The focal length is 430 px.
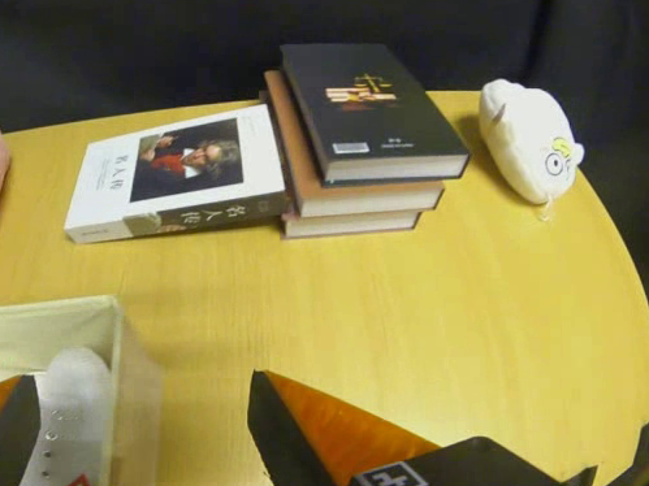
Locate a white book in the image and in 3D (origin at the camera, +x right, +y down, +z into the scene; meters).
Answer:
(174, 173), at (-0.173, -0.095, 0.473)

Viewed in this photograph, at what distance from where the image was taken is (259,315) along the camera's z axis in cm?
43.7

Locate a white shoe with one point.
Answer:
(68, 461)

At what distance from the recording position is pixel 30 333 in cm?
25.2

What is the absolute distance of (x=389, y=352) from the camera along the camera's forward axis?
42.9 cm

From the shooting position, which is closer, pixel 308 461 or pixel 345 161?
pixel 308 461

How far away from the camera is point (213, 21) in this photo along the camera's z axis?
0.600m

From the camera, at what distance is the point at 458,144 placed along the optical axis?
458 mm

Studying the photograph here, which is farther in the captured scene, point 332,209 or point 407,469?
point 332,209

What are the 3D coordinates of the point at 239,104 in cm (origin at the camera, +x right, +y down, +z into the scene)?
(-12.8, -26.3, 66.9)

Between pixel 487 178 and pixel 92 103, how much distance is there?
679 mm

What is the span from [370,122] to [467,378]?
32.9 cm

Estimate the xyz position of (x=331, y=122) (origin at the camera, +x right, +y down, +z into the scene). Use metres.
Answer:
(0.014, -0.149, 0.460)

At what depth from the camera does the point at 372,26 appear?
0.696m

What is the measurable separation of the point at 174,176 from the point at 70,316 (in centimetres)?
27.4

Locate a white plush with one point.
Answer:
(528, 139)

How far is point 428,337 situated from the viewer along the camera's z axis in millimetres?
444

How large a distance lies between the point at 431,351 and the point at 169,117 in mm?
551

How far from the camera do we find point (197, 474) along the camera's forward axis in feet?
1.082

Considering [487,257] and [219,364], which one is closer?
[219,364]
